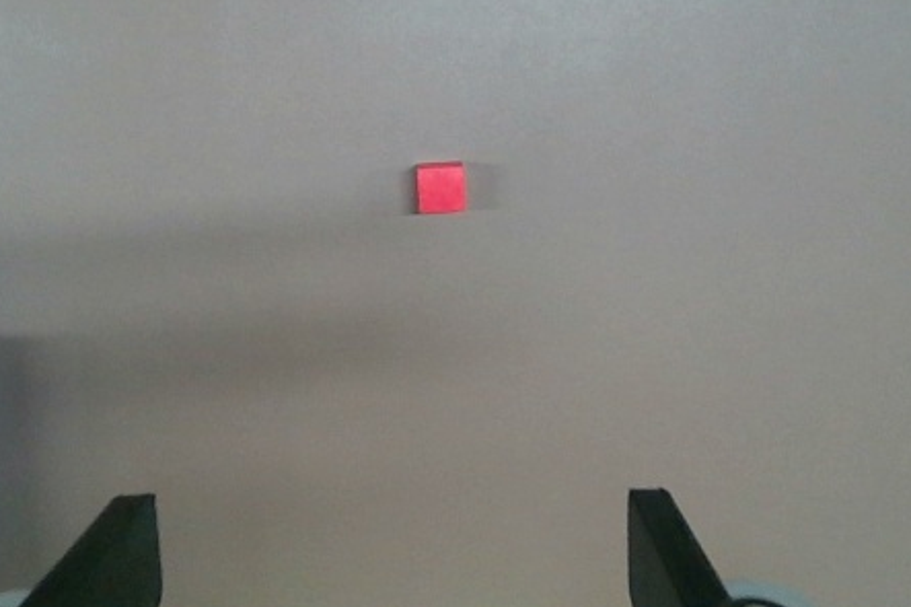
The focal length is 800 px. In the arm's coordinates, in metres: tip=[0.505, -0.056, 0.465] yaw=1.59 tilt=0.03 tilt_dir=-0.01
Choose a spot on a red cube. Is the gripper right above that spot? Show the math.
Red cube: pixel (439, 180)
Spot straight below the gripper: (427, 206)
Error right in the image ≈ 0.008 m
Error up in the image ≈ 0.020 m
Image right, in the arm's axes = (cos(yaw), sin(yaw)) = (cos(1.59), sin(1.59)) = (-0.019, 1.000)
Image up, in the arm's axes = (-sin(yaw), cos(yaw)) = (-1.000, -0.019)
Move = error right · image right + error up · image up = 0.008 · (-0.019, 1.000) + 0.020 · (-1.000, -0.019) = (-0.020, 0.008) m
Goal = tip + move = (0.505, -0.056) + (-0.020, 0.008) = (0.485, -0.048) m
Length of the move = √((-0.020)² + 0.008²) = 0.022 m
Lined up (within 0.02 m)? 0.022 ≥ 0.02, so no
